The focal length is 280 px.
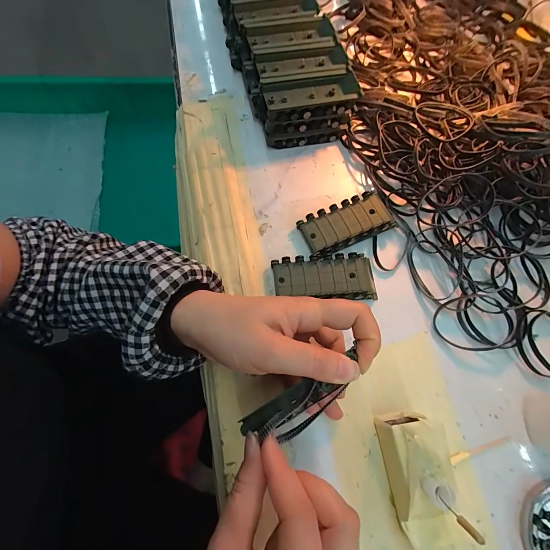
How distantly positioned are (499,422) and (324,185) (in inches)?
10.66

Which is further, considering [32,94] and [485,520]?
[32,94]

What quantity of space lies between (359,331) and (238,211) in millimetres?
169

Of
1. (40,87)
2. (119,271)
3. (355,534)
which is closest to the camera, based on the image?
(355,534)

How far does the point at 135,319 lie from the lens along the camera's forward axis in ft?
0.609

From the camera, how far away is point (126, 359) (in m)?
0.198

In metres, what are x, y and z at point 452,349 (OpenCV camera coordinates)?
(0.161, 0.068, 0.255)

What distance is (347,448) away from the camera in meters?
0.223

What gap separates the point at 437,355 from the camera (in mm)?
254

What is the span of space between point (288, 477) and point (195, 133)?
0.332 m

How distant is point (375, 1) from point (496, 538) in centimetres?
58.7

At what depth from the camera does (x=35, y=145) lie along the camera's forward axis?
56.0 cm

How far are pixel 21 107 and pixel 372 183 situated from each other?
2.281 ft

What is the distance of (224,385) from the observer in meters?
0.231

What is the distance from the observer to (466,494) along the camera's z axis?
21.7 centimetres

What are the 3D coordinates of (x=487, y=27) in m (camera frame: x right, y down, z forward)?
(0.300, -0.349, 0.396)

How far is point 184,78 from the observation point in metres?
0.348

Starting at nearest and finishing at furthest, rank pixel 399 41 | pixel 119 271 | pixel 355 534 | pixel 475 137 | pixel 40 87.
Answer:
pixel 355 534 → pixel 119 271 → pixel 475 137 → pixel 399 41 → pixel 40 87

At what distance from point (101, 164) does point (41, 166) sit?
117mm

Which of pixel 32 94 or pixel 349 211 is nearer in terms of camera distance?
pixel 349 211

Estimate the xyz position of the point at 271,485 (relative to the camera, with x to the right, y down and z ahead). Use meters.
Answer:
(-0.002, 0.111, 0.147)

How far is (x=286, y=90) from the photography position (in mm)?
292

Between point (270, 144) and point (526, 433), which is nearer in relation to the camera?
point (526, 433)
